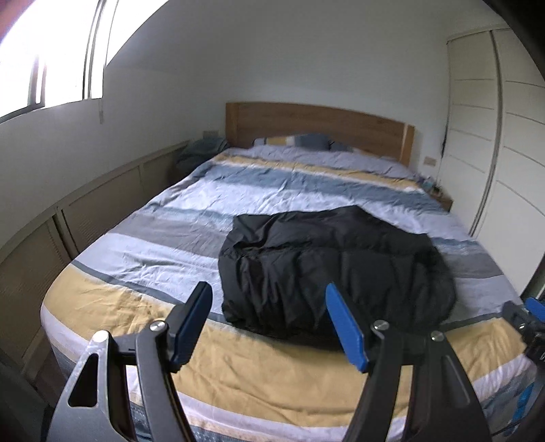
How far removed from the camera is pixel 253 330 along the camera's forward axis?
36.2 cm

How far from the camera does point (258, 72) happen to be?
1576 mm

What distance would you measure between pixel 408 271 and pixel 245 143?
1862 millimetres

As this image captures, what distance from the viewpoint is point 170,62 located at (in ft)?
4.046

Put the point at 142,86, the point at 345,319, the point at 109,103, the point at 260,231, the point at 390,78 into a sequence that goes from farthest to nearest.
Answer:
the point at 390,78 → the point at 142,86 → the point at 109,103 → the point at 260,231 → the point at 345,319

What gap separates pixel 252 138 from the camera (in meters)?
1.868

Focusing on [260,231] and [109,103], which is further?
[109,103]

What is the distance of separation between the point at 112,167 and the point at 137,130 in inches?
14.50

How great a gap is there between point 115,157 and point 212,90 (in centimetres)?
119.3

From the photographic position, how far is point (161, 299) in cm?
42.2

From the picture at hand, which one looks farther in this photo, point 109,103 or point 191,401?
point 109,103

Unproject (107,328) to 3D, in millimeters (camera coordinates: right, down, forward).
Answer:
(-361, 224, 322)

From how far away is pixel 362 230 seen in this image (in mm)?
432

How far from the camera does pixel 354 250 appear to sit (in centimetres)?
39.5

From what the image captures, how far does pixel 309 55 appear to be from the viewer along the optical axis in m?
1.417

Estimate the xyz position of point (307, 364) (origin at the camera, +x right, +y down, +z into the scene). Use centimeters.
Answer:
(7.0, 24.8, 32.0)

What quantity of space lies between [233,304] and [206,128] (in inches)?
80.59

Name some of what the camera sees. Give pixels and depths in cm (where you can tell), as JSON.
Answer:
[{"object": "wooden headboard", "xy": [320, 126], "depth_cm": 172.1}, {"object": "window", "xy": [51, 58]}, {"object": "black puffy jacket", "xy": [327, 269], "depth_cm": 36.2}, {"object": "white wardrobe", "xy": [494, 136]}, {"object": "striped bed", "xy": [177, 238], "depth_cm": 63.3}]
